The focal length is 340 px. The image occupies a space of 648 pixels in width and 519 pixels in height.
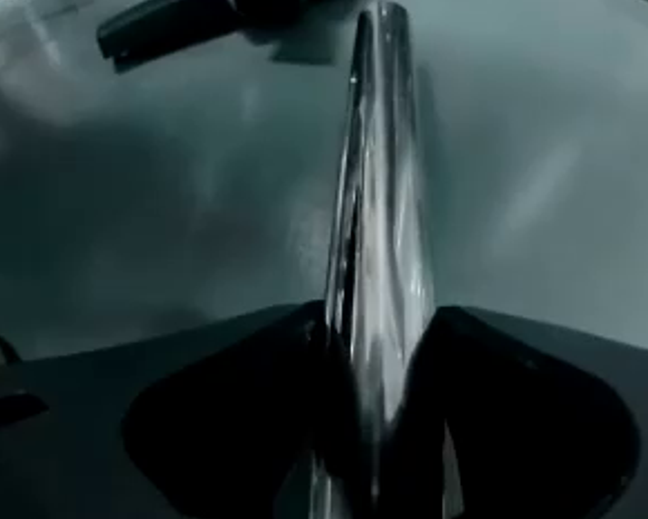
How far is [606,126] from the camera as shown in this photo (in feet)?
0.501

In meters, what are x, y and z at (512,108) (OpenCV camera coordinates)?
(0.110, -0.082, 0.162)

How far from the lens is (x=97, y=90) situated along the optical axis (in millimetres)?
188

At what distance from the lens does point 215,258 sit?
0.465ft

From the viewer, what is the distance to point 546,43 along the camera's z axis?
18.6 centimetres

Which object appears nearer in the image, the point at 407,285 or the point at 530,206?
the point at 407,285

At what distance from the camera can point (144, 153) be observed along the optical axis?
0.165 metres

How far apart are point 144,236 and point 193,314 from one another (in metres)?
0.043

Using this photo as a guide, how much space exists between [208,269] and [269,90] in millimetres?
107

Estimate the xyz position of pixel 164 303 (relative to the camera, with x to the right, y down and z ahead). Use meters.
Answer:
(-0.062, 0.019, 0.136)

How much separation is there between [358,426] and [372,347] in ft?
0.069

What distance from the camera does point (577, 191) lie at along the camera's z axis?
13.9 centimetres

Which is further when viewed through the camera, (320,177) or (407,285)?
(320,177)

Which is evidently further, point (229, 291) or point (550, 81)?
point (550, 81)

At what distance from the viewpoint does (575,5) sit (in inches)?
8.31

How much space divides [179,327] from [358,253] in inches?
2.96

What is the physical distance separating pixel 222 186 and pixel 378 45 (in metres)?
0.095

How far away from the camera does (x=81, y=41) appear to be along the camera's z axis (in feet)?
0.708

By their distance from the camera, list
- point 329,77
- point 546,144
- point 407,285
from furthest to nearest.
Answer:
point 329,77 → point 546,144 → point 407,285

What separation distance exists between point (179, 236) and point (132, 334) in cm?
4.4

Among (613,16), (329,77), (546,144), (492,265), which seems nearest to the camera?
(492,265)

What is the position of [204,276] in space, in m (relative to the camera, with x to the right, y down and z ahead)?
(-0.047, 0.008, 0.139)

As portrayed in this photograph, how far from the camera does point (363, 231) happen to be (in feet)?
0.350
